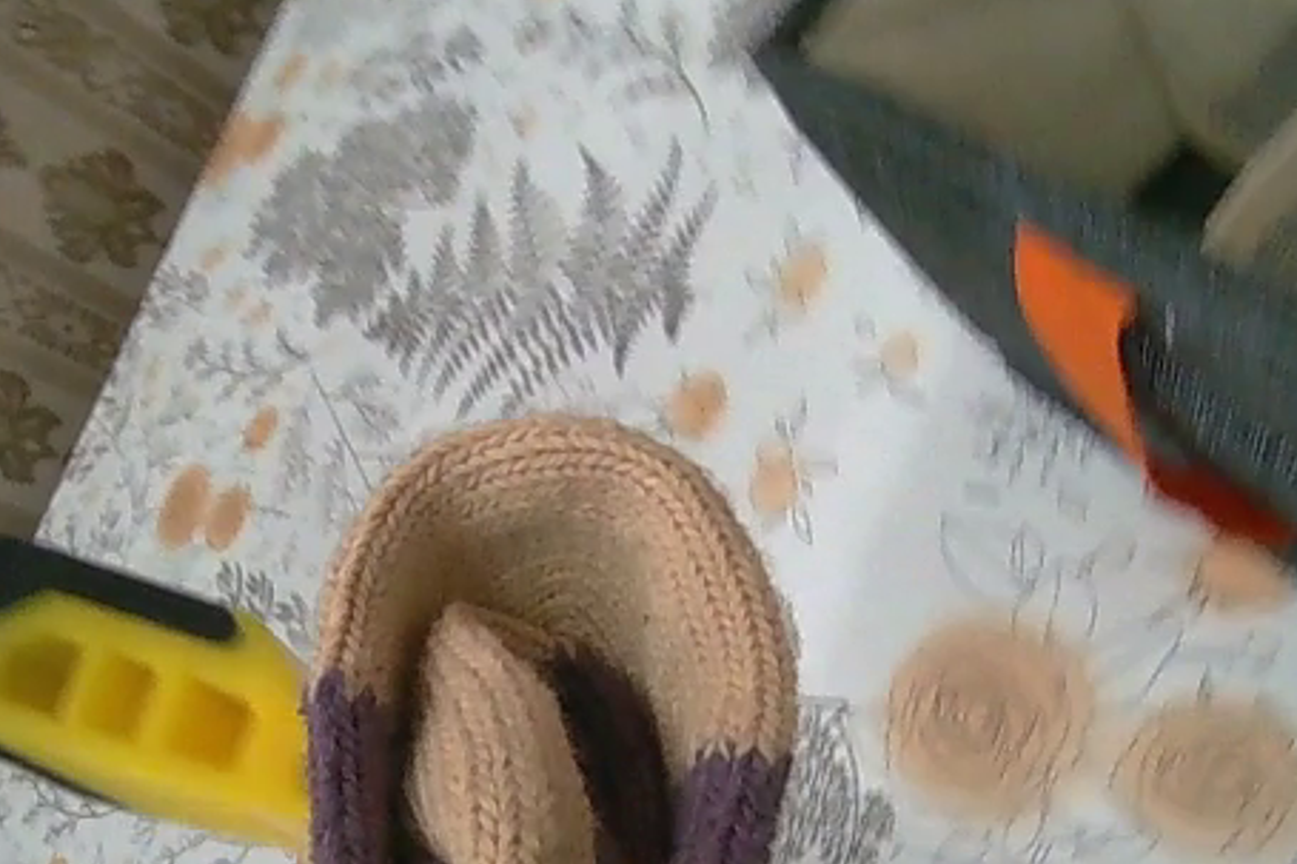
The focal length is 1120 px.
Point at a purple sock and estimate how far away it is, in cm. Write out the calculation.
Location: (537, 842)
Opposite edges: (314, 829), (773, 829)
Size in the image = 773 - 314 = 459 px
Real size ≈ 2.9 cm
Distance = focal length × real size / size in the image = 1120 × 2.9 / 459 = 7.1 cm
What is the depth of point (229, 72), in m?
0.67
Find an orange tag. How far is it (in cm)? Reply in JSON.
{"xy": [1096, 332], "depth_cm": 13.6}
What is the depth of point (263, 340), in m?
0.48
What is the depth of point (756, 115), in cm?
32.2
